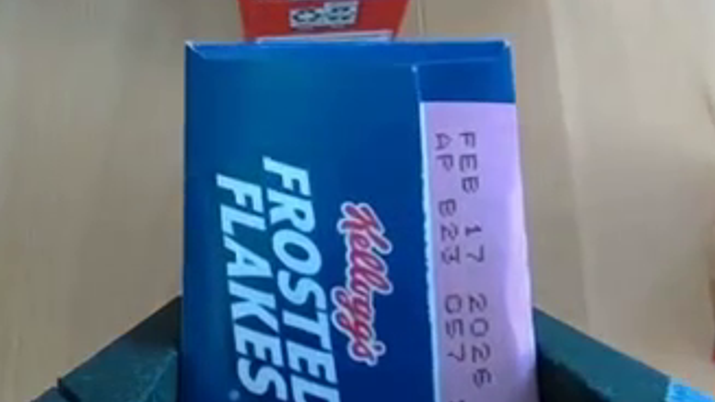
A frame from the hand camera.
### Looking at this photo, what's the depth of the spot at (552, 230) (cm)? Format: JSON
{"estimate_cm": 26.5}

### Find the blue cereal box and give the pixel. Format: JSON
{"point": [350, 313]}

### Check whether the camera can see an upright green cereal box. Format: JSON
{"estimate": false}

